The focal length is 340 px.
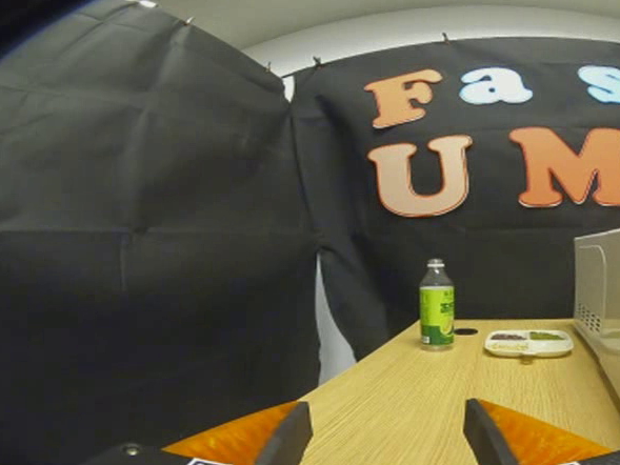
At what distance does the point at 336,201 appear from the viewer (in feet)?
3.782

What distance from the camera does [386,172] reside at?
3.431ft

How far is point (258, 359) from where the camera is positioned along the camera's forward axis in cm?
88.4

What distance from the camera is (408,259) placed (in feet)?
3.233

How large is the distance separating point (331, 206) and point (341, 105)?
0.437 m

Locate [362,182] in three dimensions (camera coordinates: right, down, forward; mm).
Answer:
(170, -192, 1107)

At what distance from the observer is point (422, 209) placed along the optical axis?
0.975 m

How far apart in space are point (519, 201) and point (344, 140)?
646 mm

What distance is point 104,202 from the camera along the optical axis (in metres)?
0.629

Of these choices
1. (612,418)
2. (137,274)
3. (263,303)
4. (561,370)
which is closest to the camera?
(612,418)

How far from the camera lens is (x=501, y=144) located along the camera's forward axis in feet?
2.746

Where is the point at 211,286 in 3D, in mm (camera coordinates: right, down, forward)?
(-253, 146, 815)

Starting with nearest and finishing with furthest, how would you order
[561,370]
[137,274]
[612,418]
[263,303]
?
1. [612,418]
2. [561,370]
3. [137,274]
4. [263,303]

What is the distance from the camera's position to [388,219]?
3.402 feet

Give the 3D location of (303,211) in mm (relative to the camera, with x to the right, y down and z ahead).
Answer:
(-24, -84, 1206)

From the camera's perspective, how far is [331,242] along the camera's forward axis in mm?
1132

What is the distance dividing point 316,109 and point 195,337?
996 millimetres

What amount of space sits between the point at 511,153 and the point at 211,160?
0.845 m

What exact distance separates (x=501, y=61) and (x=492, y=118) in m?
0.266

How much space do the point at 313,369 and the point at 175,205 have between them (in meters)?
0.752

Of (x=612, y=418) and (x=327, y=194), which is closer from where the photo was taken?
(x=612, y=418)

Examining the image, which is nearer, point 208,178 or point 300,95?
point 208,178

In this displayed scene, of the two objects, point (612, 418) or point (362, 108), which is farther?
point (362, 108)
